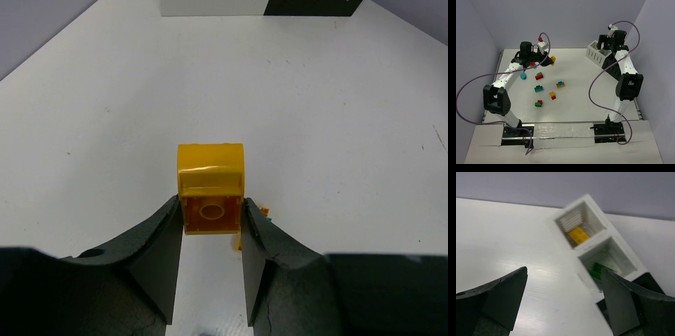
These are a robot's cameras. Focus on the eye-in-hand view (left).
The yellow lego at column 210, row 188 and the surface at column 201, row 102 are 12.6 inches apart.
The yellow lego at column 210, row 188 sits 5.1 inches from the camera.
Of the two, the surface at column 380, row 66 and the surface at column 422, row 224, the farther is the surface at column 380, row 66.
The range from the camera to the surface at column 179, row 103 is 16.5 inches.
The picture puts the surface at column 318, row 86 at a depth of 18.8 inches.
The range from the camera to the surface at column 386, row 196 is 16.9 inches.
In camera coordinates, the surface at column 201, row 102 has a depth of 16.8 inches.
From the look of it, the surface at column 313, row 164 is 16.8 inches from the camera.
